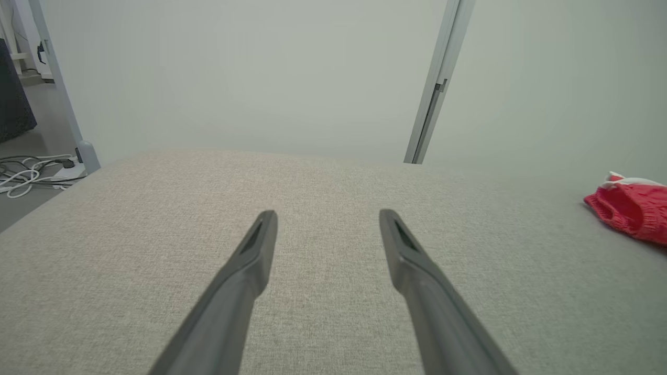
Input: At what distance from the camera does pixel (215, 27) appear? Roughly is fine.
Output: around 64 cm
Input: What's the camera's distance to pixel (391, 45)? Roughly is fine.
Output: around 67 cm
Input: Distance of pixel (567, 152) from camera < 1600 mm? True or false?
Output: true
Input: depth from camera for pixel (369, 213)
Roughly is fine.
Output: around 32 cm
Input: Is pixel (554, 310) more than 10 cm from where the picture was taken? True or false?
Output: true
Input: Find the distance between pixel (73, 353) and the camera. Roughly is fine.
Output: around 16 cm
